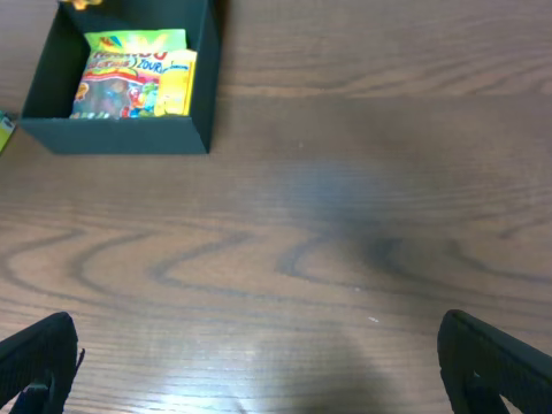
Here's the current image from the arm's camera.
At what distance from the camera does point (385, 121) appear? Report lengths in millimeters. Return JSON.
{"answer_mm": 452}
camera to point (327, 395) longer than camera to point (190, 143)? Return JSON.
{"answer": false}
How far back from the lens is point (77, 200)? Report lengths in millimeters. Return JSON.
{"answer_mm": 434}
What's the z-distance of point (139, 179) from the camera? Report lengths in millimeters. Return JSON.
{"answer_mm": 439}
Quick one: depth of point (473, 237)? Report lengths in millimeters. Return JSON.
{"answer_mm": 395}
